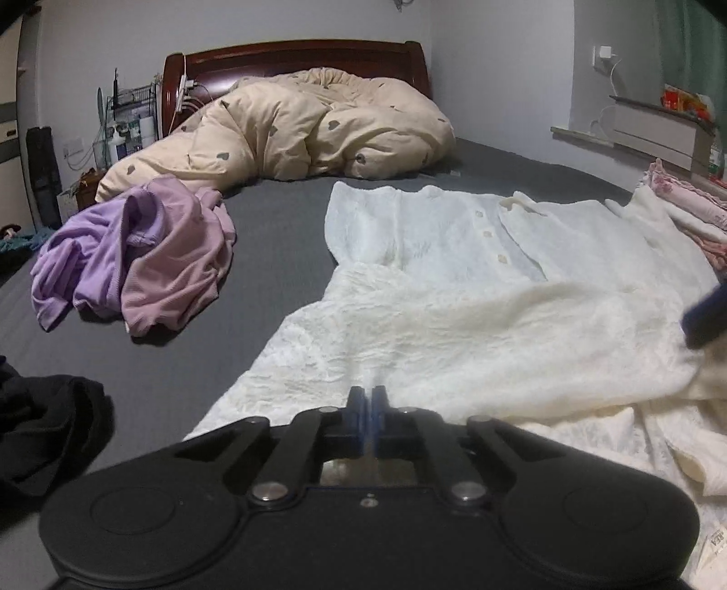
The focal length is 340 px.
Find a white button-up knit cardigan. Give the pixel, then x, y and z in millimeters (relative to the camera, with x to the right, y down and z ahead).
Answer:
(455, 327), at (48, 9, 188)

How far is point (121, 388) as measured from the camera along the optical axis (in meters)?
0.180

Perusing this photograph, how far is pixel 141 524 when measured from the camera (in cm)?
3.9

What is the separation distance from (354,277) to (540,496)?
19.9 cm

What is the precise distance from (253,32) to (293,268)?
1.906m

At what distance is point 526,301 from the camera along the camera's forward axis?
0.644ft

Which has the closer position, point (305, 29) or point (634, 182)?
point (634, 182)

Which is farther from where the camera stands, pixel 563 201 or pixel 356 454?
pixel 563 201

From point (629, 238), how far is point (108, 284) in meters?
0.651

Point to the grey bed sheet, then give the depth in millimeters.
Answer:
(273, 254), 342 millimeters

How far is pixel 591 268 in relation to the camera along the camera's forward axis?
0.319 metres

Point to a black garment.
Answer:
(41, 418)

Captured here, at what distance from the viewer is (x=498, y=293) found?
0.196m

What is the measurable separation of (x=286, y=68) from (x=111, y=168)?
54.30 inches

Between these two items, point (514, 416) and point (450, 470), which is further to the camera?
point (514, 416)

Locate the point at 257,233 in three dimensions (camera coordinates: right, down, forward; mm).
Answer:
(-141, -98, 396)

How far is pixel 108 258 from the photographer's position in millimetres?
237

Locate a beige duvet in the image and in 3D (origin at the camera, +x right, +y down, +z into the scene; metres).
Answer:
(318, 127), at (-0.106, -0.375, 0.610)

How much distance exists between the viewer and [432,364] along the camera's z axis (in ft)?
0.571

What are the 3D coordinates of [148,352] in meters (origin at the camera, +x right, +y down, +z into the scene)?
(-0.167, 0.030, 0.212)

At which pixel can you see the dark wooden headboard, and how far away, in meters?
(296,50), 1.402 meters

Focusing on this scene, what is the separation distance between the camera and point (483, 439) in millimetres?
81
